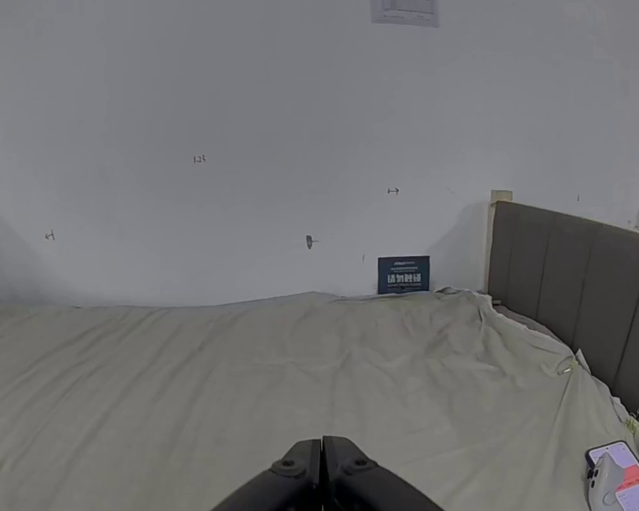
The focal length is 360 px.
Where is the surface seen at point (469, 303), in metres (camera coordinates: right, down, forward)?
(0.434, 0.135, 0.983)

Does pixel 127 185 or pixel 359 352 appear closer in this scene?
pixel 359 352

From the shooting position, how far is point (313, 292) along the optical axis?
1192mm

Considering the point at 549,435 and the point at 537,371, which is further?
the point at 537,371

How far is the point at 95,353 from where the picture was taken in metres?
0.769

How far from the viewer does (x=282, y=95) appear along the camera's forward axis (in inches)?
41.85

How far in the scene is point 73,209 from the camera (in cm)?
111.3

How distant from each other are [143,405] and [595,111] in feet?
5.558

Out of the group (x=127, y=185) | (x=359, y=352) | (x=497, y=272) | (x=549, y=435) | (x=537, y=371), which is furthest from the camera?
(x=127, y=185)

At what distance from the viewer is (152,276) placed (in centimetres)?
117.3

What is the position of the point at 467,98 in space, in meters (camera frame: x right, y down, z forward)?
(0.485, -0.528, 1.070)

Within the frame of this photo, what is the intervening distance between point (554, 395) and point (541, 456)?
0.532 ft

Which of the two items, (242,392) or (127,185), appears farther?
(127,185)

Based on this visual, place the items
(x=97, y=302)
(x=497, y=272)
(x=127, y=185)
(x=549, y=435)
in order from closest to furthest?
(x=549, y=435) → (x=497, y=272) → (x=127, y=185) → (x=97, y=302)

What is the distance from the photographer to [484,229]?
45.94 inches

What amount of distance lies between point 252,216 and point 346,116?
434mm

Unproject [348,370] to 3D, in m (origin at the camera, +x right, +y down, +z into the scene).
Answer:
(0.057, 0.229, 0.696)

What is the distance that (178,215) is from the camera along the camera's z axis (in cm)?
113.4

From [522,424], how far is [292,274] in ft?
2.785

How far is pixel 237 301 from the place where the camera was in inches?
47.20

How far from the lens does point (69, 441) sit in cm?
46.0

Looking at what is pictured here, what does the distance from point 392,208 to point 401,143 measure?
0.689ft

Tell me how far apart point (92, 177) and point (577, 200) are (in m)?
1.770
